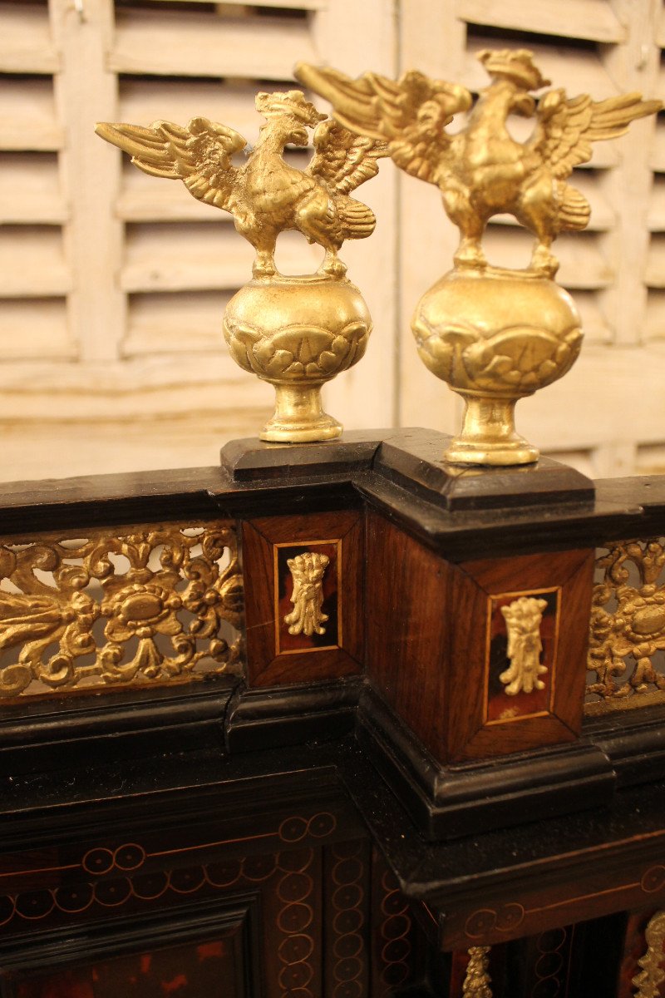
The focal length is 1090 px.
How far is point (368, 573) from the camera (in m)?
0.549
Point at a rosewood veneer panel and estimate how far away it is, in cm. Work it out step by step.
Pixel: (276, 592)
Edges: (298, 682), (308, 516)
Span in the image = √((308 − 298)² + (682 − 516)²) = 166 px
Real span ≈ 8.3 cm
Distance from the camera = focal length × real span ÷ span in the image = 1090 × 8.3 ÷ 166 = 54.5 cm
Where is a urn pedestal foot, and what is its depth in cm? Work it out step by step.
Pixel: (495, 353)
Edges: (488, 464), (501, 269)
Span in the image = √((501 − 488)² + (464 − 269)²) = 195 px
Real span ≈ 8.4 cm
Distance from the camera = focal length × real span ÷ span in the image = 1090 × 8.4 ÷ 195 = 47.0 cm
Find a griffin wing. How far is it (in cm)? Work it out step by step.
Pixel: (393, 113)
Edges: (295, 71), (449, 136)
Span in the image = √((449 − 295)² + (136 − 71)²) = 167 px
Real span ≈ 7.0 cm
Distance from the camera = focal length × real span ÷ span in the image = 1090 × 7.0 ÷ 167 = 45.7 cm
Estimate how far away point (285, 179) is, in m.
0.527
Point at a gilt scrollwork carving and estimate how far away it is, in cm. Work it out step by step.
Pixel: (524, 645)
Edges: (523, 692), (525, 595)
Span in the image = √((525 − 523)² + (692 − 595)²) = 97 px
Real span ≈ 4.2 cm
Distance from the camera = focal length × real span ÷ span in the image = 1090 × 4.2 ÷ 97 = 47.2 cm
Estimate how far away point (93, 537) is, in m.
0.527
